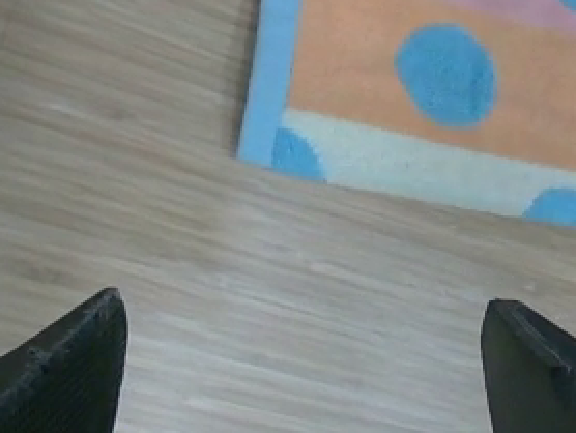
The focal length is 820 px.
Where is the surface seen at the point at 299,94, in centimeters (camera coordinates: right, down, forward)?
(0.5, -4.9, 32.7)

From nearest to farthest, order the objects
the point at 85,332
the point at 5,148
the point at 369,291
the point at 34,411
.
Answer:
the point at 34,411, the point at 85,332, the point at 5,148, the point at 369,291

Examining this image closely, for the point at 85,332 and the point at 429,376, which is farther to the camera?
the point at 429,376

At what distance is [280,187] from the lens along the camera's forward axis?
0.338 meters

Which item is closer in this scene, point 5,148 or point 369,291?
point 5,148

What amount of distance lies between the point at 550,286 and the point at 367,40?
142mm

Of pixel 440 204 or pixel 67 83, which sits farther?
pixel 440 204

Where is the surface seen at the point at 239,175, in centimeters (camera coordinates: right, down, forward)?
(-1.9, -1.7, 33.4)

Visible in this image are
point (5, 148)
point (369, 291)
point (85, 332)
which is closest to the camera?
point (85, 332)

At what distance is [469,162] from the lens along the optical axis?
356 millimetres

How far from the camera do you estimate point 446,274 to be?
1.174 feet

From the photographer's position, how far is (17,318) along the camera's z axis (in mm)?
318

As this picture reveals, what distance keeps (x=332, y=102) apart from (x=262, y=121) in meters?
0.031

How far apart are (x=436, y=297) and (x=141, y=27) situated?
16.8 cm

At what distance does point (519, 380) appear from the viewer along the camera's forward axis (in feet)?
0.399

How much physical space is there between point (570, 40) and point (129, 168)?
8.00 inches

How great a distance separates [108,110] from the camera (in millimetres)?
321

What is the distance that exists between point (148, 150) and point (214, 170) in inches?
1.08

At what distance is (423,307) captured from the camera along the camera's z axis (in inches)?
14.03

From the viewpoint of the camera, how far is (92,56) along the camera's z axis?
318mm

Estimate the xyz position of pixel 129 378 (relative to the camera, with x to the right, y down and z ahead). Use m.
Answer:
(-0.063, 0.065, 0.329)

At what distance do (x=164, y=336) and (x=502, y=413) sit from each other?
21.6cm

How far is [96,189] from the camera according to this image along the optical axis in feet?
1.055
